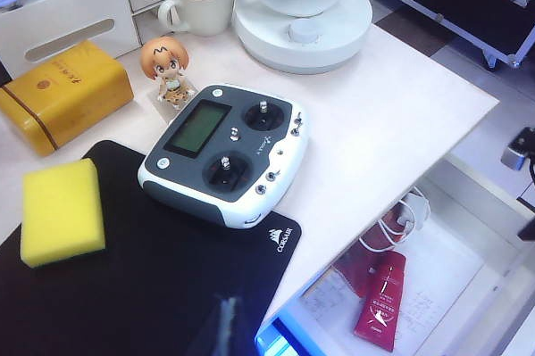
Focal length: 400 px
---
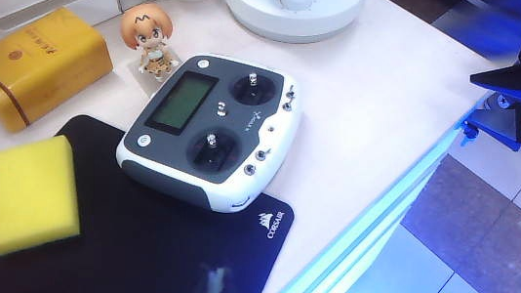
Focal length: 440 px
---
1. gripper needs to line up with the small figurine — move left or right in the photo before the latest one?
Left.
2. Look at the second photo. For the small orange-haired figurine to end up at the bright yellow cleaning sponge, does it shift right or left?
Left.
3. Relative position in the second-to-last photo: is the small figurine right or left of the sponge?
Right.
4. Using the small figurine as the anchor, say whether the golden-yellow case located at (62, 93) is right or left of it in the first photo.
Left.
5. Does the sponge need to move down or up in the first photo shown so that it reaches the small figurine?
Up.
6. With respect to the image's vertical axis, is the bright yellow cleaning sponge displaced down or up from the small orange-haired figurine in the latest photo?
Down.
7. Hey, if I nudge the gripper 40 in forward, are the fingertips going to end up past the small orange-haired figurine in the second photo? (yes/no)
Yes.
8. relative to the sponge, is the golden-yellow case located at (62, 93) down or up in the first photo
Up.
